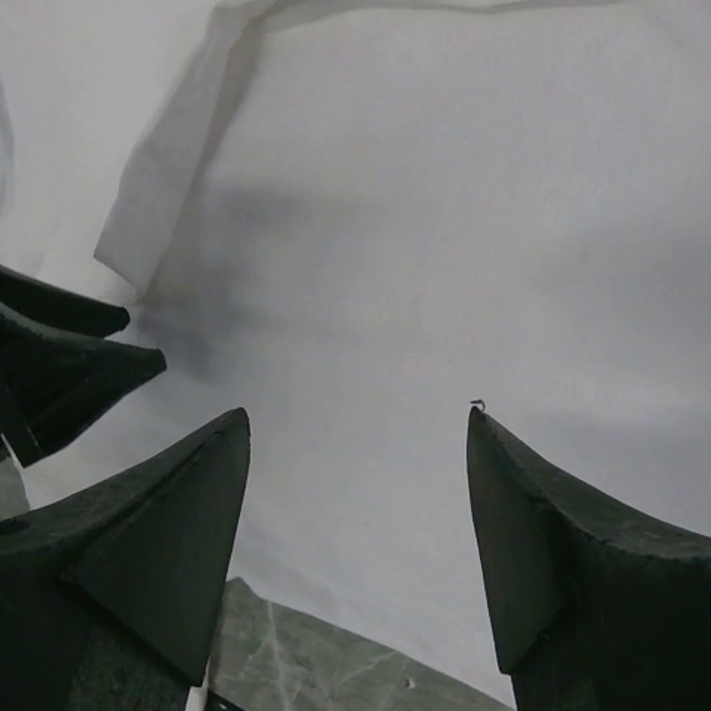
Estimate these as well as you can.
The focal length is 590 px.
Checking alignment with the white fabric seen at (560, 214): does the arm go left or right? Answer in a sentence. In the photo, the white fabric seen at (560, 214) is found to the right of the gripper.
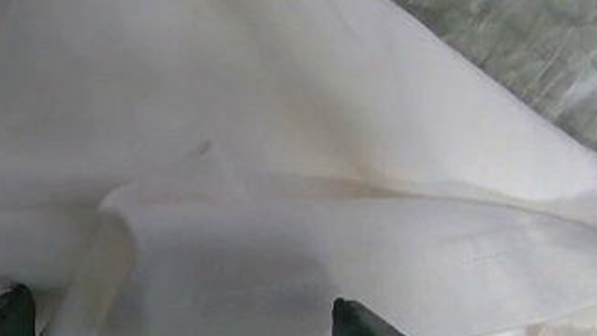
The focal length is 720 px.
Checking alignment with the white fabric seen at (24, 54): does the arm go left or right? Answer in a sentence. In the photo, the white fabric seen at (24, 54) is found to the left of the gripper.
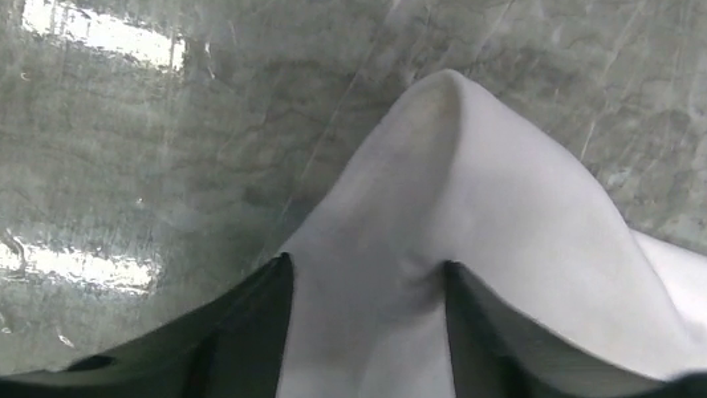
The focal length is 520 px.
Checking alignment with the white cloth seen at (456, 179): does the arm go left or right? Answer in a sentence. In the photo, the white cloth seen at (456, 179) is found to the right of the gripper.
